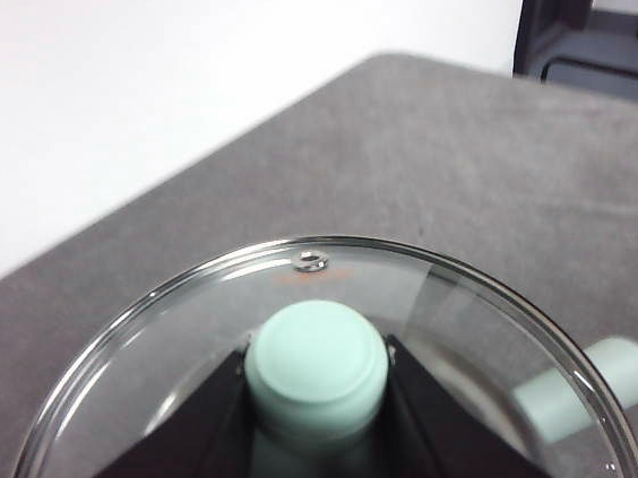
The depth of the spot at (112, 142) is 52.2 cm.
The distance from the spot at (139, 326) to the spot at (77, 25) is 38.7 cm.
Judging by eye, the spot at (208, 58) is 57.4 cm from the camera.
In this photo, of the spot at (475, 338) and the spot at (77, 25), the one closer to the camera is the spot at (475, 338).
Comparing the spot at (119, 366) and the spot at (440, 27), the smaller distance from the camera belongs to the spot at (119, 366).
